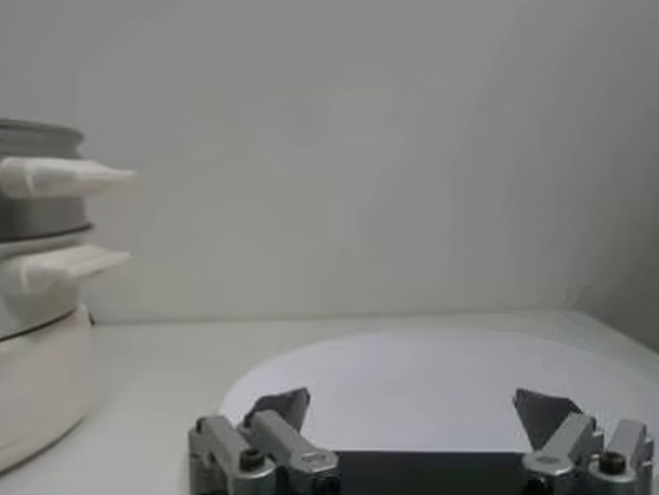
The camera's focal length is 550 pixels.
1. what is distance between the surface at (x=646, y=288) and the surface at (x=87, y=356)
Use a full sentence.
The distance separating the surface at (x=646, y=288) and the surface at (x=87, y=356) is roughly 696 mm.
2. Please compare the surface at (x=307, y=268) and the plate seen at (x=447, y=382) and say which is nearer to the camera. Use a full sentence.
Between the surface at (x=307, y=268) and the plate seen at (x=447, y=382), the one closer to the camera is the plate seen at (x=447, y=382).
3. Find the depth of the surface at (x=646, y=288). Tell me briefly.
The surface at (x=646, y=288) sits 723 mm from the camera.
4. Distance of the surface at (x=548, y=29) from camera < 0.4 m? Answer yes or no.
no
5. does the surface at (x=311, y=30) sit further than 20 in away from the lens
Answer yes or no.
yes
